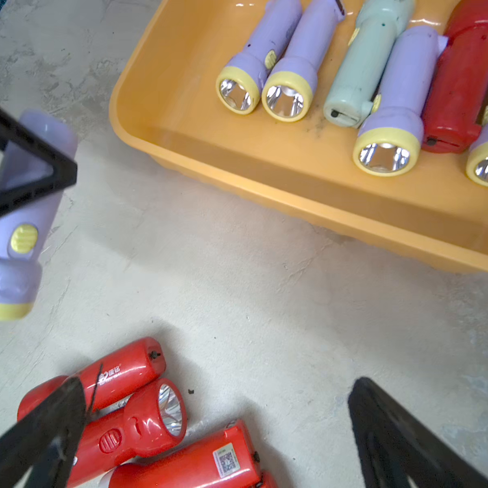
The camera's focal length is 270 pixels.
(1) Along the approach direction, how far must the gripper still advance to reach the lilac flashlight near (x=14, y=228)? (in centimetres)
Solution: 7.7 centimetres
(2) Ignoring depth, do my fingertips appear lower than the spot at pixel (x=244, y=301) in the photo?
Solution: yes
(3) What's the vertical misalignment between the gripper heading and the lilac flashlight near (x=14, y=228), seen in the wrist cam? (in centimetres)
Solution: 2.6 centimetres up
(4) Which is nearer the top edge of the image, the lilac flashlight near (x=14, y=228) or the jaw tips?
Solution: the lilac flashlight near (x=14, y=228)
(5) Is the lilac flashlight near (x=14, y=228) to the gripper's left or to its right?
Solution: left
